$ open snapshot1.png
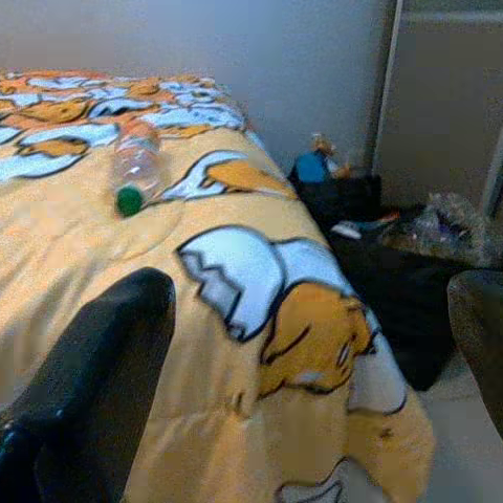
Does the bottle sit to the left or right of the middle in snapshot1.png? Left
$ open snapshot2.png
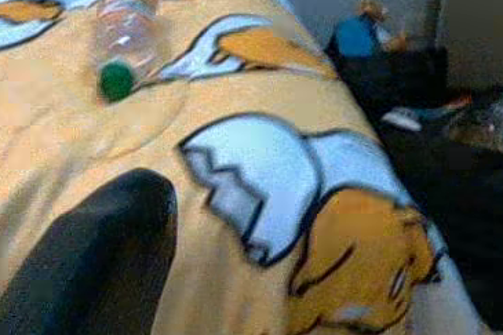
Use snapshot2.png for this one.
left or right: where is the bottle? Left
